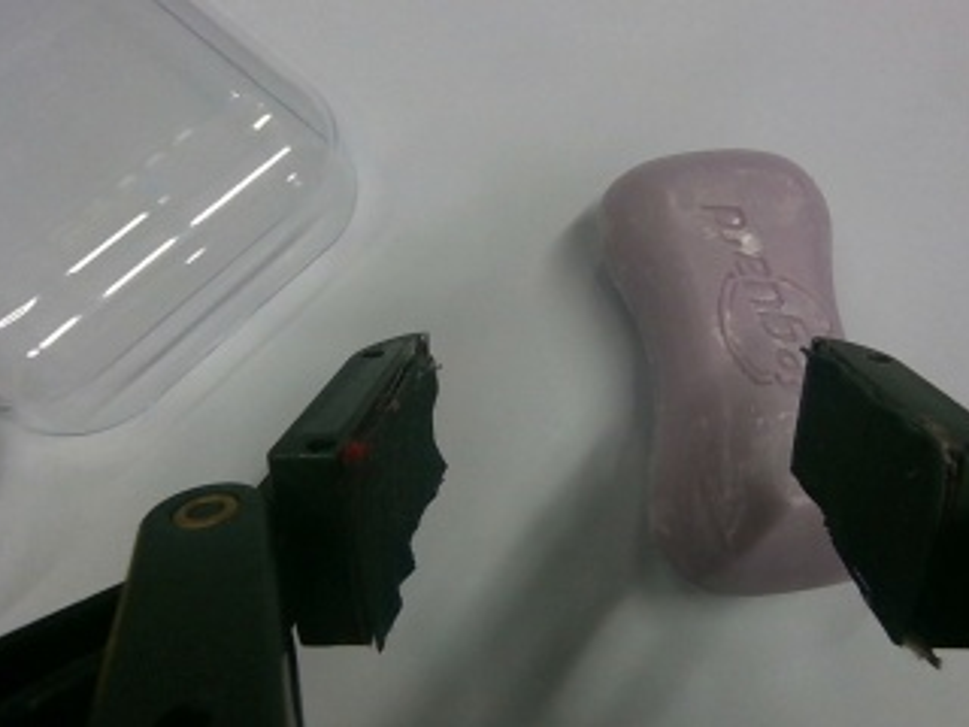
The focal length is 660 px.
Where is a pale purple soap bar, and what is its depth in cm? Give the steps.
Position in the image: (716, 216)
Edge pixels: (707, 151), (756, 591)
Size in pixels = sqrt((756 - 707)**2 + (591 - 151)**2) = 443 px
Real size ~ 8.7 cm
Depth = focal length * real size / size in pixels = 660 * 8.7 / 443 = 13.0 cm
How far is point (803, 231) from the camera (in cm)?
13.0
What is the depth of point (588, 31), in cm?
18.3
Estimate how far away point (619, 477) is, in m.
0.142
